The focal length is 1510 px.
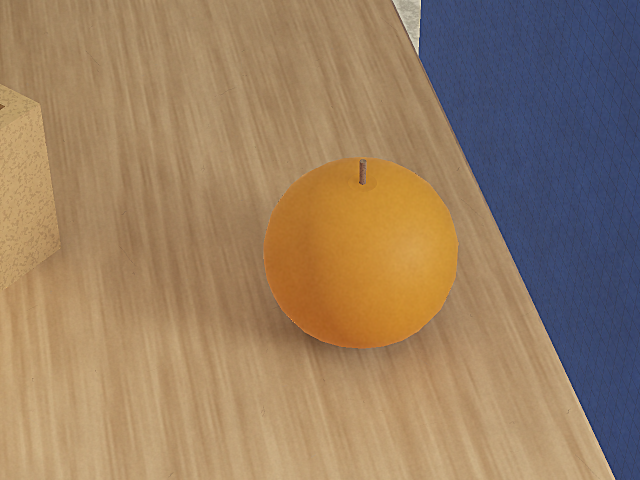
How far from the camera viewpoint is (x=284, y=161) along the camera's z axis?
68.7cm

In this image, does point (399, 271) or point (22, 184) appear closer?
point (399, 271)

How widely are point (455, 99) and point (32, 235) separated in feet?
3.406

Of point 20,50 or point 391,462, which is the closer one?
point 391,462

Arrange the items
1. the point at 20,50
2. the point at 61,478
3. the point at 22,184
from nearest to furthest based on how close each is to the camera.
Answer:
the point at 61,478, the point at 22,184, the point at 20,50

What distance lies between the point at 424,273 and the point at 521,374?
6.3cm

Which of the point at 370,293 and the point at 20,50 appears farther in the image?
the point at 20,50

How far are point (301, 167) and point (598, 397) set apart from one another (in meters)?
0.672

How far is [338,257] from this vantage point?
551 millimetres

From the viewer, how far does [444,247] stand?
56.6cm

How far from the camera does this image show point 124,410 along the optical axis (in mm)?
571

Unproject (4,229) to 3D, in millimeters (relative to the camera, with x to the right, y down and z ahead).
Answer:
(-127, -4, 606)

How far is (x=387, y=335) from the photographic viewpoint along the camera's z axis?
1.863ft

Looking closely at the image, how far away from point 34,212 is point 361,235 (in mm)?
148

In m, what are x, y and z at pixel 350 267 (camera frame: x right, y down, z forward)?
(0.011, 0.010, 0.550)

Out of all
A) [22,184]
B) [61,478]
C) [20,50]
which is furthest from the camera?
[20,50]

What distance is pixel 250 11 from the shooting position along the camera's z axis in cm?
78.3

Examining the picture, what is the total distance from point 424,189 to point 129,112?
198 millimetres

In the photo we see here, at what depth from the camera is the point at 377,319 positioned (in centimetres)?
55.9

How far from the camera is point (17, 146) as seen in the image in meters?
0.592

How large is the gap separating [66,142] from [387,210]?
20.4 cm

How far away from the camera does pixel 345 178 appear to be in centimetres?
56.7

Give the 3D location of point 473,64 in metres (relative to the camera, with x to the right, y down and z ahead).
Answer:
(0.155, -0.178, 1.528)
